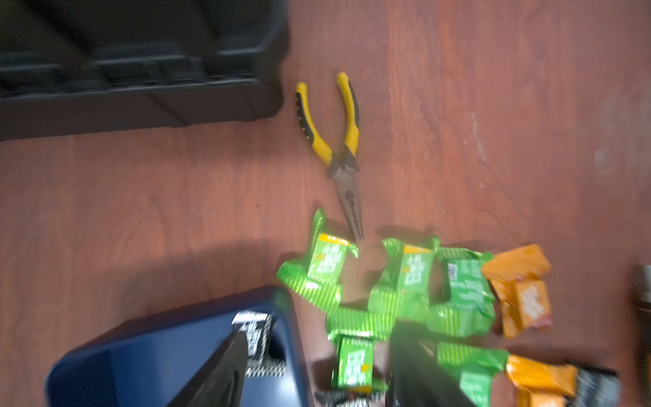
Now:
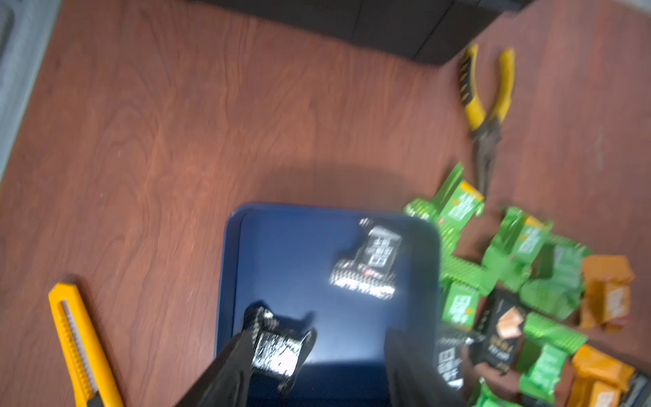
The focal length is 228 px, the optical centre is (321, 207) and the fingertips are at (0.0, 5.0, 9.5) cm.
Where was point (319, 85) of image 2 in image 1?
[155, 177]
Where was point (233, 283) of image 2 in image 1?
out of view
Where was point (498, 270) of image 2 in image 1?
[391, 309]
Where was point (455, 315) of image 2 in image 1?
[351, 376]
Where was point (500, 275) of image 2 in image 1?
[397, 312]
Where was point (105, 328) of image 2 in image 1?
out of view
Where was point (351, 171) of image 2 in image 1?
[211, 253]
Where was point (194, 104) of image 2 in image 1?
[31, 241]
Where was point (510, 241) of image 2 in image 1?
[395, 276]
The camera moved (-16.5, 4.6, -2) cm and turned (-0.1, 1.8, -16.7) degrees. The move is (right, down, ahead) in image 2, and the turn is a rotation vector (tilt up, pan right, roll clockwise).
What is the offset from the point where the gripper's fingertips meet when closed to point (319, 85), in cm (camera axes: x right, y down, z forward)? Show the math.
In image 1: (155, 177)
Lens distortion: small
Corrected for the turn = (155, 177) rotated by (0.1, -1.8, 16.7) degrees = (160, 127)
Parallax in x = 160 - 319 = -159 px
Pixels from centre = 160 - 321 = -161 px
Depth = (focal length * move right - pixels from centre * move ahead) / parallax = (228 * (-16.5) - (-161) * (-2)) / (-159) = (-3762 - 322) / (-159) = -4084 / (-159) = 25.7 cm
Right of the camera ~ -0.2 cm
Down from the camera ~ -12.8 cm
From the fingertips = (right, down, depth) - fingertips = (-0.2, -12.8, 25.7) - (0.0, 5.0, 9.5) = (-0.2, -17.8, 16.2) cm
Would the fingertips close on that exact spot? no
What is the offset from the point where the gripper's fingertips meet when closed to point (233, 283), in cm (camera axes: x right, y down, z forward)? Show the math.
In image 1: out of view, so can't triangulate
Estimated depth ~ 22.3 cm
Right of the camera ~ -8.6 cm
Down from the camera ~ 7.0 cm
From the fingertips = (right, down, depth) - fingertips = (-8.6, 7.0, 22.3) - (0.0, 5.0, 9.5) = (-8.6, 2.0, 12.8) cm
Would the fingertips close on that exact spot? no
